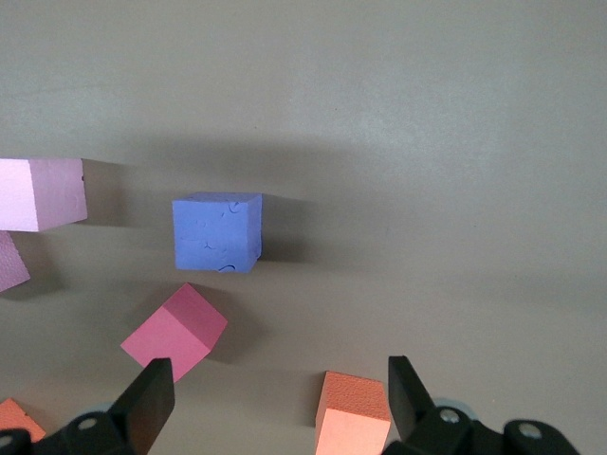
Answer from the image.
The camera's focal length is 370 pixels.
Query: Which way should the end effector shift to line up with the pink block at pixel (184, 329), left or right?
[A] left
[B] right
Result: A
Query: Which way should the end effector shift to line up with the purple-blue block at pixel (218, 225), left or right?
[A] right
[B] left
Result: B
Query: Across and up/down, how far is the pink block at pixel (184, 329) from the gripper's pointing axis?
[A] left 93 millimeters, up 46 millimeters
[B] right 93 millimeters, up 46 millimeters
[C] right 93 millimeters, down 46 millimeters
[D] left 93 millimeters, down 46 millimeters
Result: D
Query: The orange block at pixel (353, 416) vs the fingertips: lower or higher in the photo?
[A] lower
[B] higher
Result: A
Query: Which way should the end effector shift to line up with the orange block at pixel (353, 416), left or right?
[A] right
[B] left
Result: A
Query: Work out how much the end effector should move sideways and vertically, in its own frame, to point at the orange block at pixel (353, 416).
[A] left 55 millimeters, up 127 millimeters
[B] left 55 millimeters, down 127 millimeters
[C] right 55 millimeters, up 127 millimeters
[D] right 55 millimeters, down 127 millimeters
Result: D
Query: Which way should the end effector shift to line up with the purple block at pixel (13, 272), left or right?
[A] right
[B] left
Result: B
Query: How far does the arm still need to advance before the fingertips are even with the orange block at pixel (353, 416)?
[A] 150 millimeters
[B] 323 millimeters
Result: A
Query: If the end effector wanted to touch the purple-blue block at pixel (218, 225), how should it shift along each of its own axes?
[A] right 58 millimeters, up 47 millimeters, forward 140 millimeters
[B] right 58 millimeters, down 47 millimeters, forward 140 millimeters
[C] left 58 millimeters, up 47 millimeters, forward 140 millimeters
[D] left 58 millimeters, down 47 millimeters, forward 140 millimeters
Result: C
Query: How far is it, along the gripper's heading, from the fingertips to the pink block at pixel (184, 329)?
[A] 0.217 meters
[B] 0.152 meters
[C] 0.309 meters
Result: B
